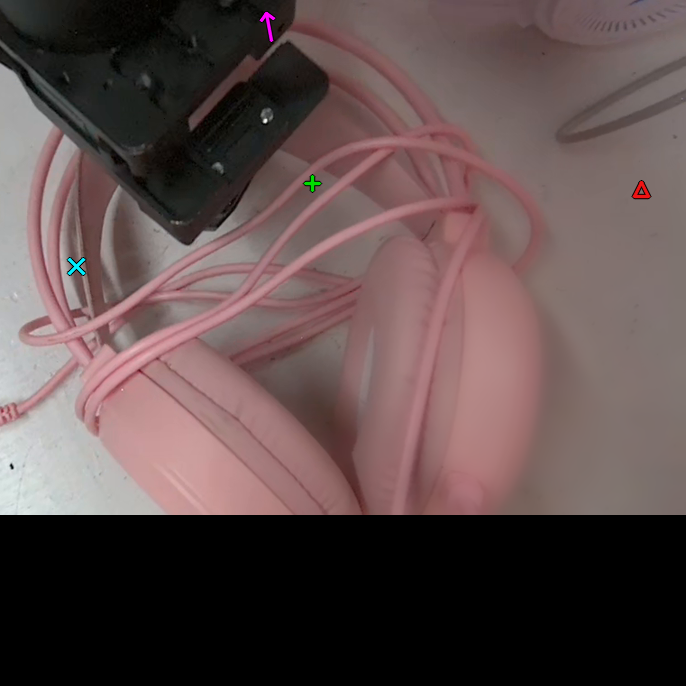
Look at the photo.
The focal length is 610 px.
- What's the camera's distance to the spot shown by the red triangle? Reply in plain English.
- Estimated at 13.4 inches.
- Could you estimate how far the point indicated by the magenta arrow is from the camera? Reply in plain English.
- Approximately 6.8 inches.
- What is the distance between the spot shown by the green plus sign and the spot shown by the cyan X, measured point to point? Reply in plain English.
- I'd say 4.6 inches.
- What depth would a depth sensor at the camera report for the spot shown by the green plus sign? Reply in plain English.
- The spot shown by the green plus sign sits about 11.9 inches away.
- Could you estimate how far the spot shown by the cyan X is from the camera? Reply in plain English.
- 9.9 inches.
